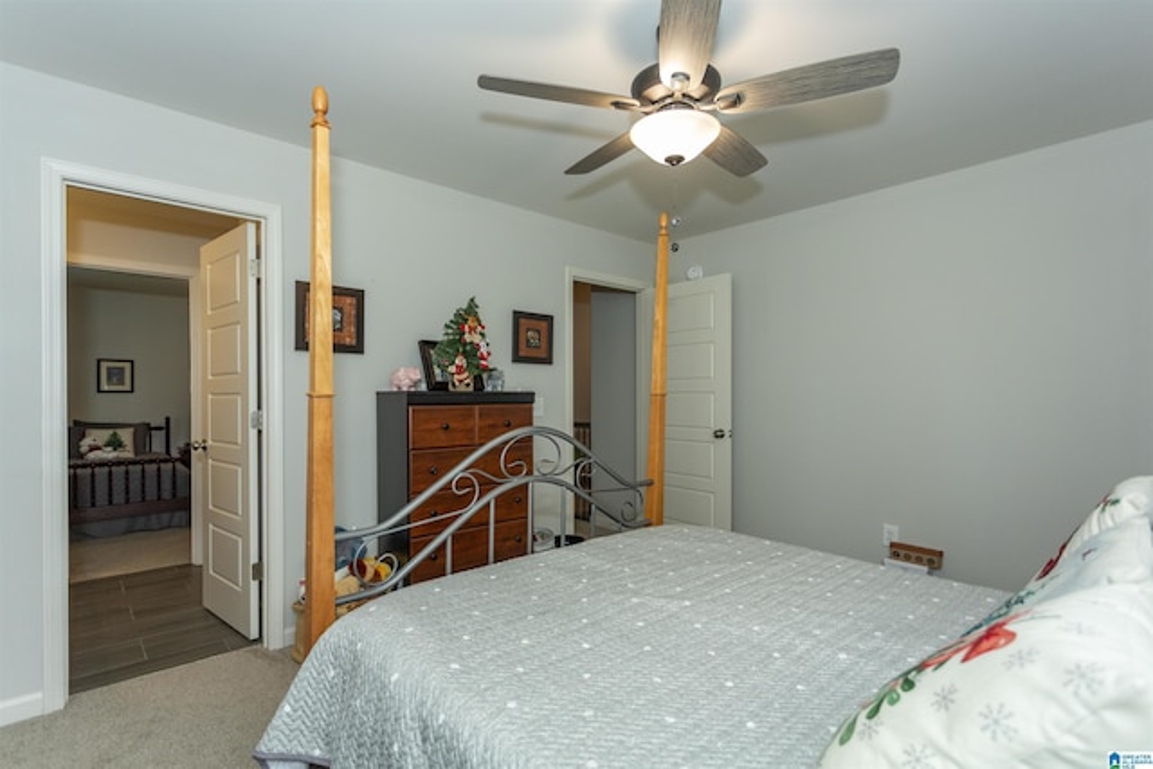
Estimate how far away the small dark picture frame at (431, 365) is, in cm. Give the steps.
Edge pixels: (425, 339), (439, 390)
Real size ≈ 30.5 cm
Size in the image = √((439 - 425)² + (390 - 339)²) = 53 px
Focal length ≈ 570 px
Distance from the camera = focal length · real size / size in the image = 570 · 30.5 / 53 = 328.0 cm
